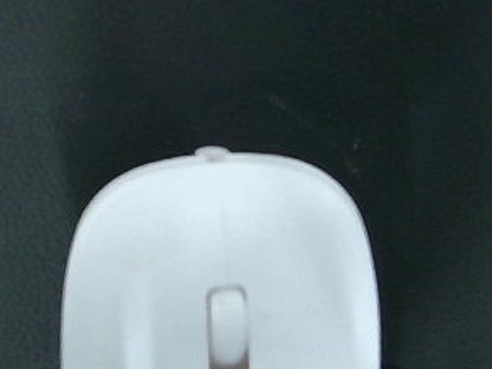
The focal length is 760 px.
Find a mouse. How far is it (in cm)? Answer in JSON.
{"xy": [220, 338], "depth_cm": 13.6}
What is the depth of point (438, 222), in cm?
17.2
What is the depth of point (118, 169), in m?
0.162
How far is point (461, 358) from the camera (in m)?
0.182
